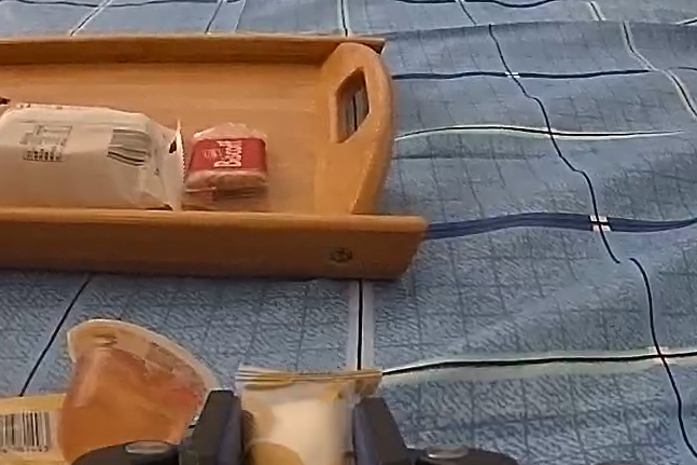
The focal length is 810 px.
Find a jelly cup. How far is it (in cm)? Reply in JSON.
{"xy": [123, 381], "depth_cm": 20.9}
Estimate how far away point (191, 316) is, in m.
0.286
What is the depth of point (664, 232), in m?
0.336
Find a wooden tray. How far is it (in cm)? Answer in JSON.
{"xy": [27, 237], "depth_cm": 30.4}
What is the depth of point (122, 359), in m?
0.212
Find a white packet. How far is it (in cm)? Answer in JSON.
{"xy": [65, 155], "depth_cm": 32.9}
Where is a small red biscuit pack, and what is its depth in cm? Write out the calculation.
Position in the image: (231, 162)
Opposite edges: (183, 166), (267, 166)
Size in pixels = 267 - 183 = 84 px
True size ~ 3.8 cm
Distance = focal length * true size / size in pixels = 810 * 3.8 / 84 = 36.6 cm
